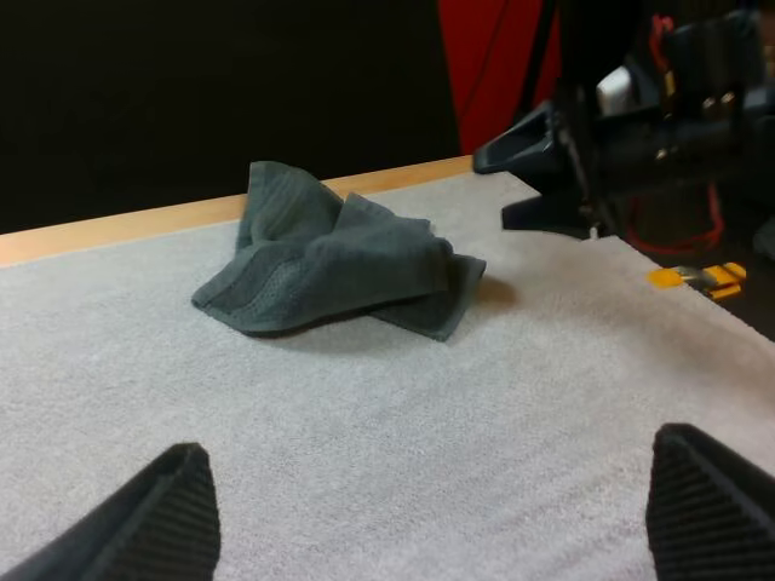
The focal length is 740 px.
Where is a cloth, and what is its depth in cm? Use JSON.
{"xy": [319, 259], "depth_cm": 66.3}
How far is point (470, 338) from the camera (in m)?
0.679
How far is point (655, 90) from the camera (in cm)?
53.6
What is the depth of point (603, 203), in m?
0.547
